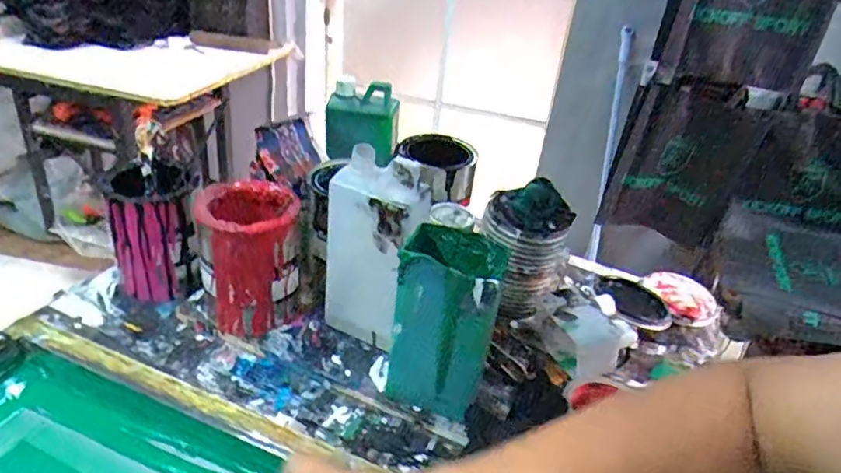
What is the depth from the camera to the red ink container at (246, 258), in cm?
65.1
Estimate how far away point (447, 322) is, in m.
0.53
